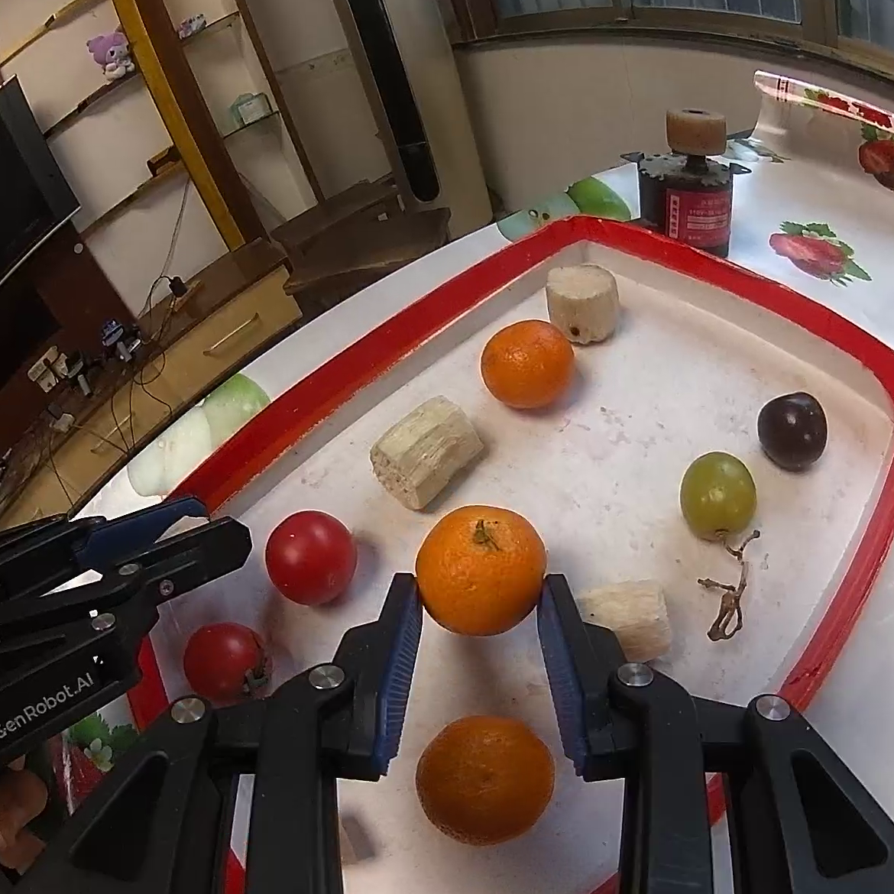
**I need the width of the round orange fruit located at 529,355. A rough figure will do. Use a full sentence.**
A gripper closing on the round orange fruit located at 529,355 needs an opening of about 35 millimetres.

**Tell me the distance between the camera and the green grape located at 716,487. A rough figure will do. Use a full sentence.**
The camera sees the green grape located at 716,487 at a depth of 129 millimetres.

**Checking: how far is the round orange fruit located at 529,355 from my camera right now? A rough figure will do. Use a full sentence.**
The camera sees the round orange fruit located at 529,355 at a depth of 170 millimetres.

